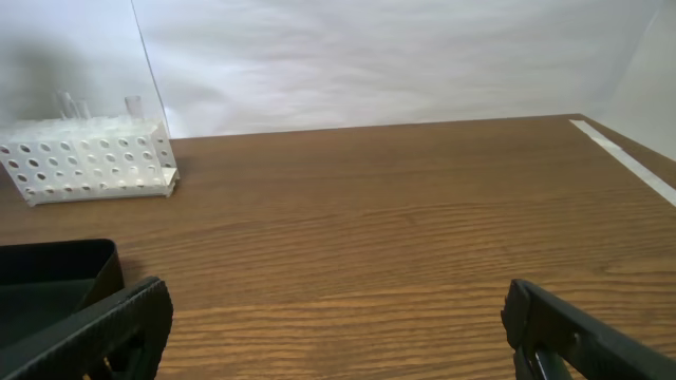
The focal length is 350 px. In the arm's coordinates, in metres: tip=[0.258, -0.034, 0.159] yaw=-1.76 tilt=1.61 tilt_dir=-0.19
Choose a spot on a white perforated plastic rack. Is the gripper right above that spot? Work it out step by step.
White perforated plastic rack: at (99, 157)
Where the gripper would land: below the image
Error right in the image ≈ -0.315 m
Error up in the image ≈ 0.294 m
Image right, in the arm's axes = (cos(yaw), sin(yaw)) = (cos(-1.76), sin(-1.76)) = (-0.188, -0.982)
Image up, in the arm's axes = (-sin(yaw), cos(yaw)) = (0.982, -0.188)
Move = error right × image right + error up × image up = -0.315 × (-0.188, -0.982) + 0.294 × (0.982, -0.188) = (0.348, 0.254) m
New position = tip + move = (0.258, -0.034) + (0.348, 0.254) = (0.606, 0.220) m
Distance to move = √(0.348² + 0.254²) = 0.431 m
Lined up (within 0.02 m)? 0.431 ≥ 0.02, so no
